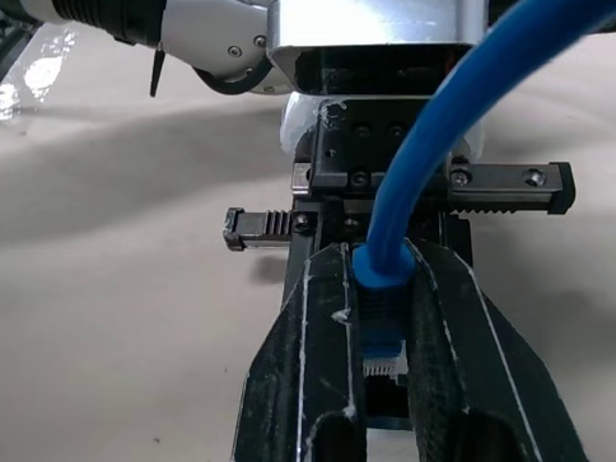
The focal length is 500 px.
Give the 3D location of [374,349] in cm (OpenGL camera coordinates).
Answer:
(1.2, -2.1, -9.0)

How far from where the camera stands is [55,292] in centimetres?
18.1

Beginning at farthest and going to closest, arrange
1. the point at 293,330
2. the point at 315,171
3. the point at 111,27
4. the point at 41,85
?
the point at 41,85 > the point at 111,27 > the point at 315,171 > the point at 293,330

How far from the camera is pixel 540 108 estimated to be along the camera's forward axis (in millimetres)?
230

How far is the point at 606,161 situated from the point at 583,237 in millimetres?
50

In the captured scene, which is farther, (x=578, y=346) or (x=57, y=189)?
(x=57, y=189)

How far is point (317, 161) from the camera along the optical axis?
0.423 feet

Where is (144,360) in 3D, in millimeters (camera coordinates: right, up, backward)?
(-50, -39, -157)

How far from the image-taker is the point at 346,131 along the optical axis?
0.421ft

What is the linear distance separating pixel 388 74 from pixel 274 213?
2.70 inches

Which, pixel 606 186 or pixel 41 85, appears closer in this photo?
pixel 606 186

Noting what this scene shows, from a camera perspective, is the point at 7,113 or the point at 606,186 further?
the point at 7,113

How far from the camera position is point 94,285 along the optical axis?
0.596 ft

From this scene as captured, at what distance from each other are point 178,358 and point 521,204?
0.361 feet

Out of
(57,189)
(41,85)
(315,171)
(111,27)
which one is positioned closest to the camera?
(315,171)

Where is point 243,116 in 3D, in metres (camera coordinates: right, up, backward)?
(-0.032, 0.058, -0.251)

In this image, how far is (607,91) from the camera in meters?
0.235

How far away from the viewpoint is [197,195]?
0.695 ft

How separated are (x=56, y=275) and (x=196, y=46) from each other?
0.320 feet

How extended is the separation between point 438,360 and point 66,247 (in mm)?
174

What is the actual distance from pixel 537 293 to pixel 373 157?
0.075 meters

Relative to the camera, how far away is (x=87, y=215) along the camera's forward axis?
0.210 meters

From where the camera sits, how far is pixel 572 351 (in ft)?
0.466
